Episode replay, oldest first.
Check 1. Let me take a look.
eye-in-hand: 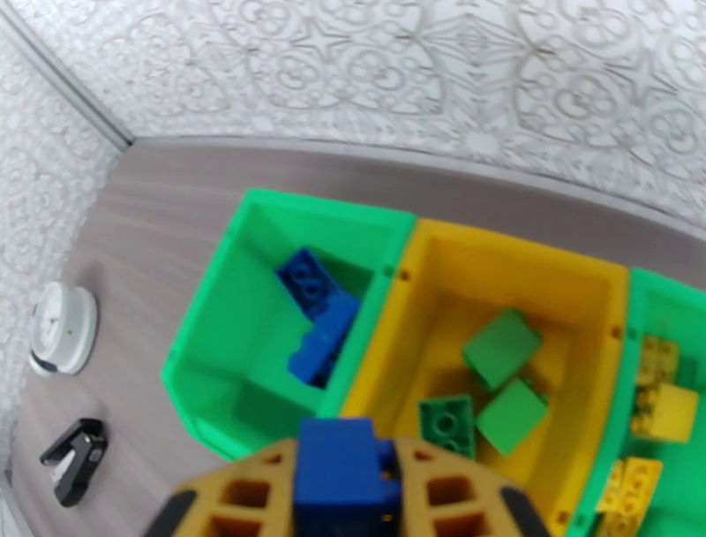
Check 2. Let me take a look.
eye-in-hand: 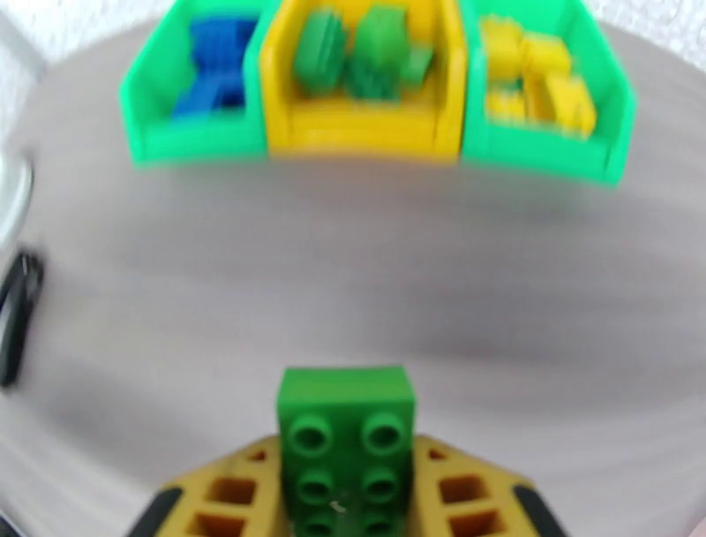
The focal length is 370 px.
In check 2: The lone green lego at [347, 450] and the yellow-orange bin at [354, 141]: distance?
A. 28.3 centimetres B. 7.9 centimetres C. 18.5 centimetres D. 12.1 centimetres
C. 18.5 centimetres
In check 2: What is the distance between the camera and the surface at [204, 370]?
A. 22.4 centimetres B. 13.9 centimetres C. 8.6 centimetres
A. 22.4 centimetres
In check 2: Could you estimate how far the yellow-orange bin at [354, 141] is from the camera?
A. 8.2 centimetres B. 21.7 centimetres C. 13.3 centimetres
B. 21.7 centimetres
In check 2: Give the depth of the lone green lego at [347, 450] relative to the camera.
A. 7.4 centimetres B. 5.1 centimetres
A. 7.4 centimetres
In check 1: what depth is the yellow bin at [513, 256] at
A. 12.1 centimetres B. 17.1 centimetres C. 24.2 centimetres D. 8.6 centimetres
B. 17.1 centimetres
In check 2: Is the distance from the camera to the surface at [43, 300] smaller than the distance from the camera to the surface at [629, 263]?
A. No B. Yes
A. No
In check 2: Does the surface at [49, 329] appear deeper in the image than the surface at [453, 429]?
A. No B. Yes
B. Yes
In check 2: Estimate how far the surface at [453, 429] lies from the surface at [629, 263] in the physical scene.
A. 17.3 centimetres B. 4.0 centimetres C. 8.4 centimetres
A. 17.3 centimetres
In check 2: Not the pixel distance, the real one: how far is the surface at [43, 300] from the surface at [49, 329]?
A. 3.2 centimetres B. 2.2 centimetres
A. 3.2 centimetres
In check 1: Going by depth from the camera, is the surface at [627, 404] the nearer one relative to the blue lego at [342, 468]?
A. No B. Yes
A. No
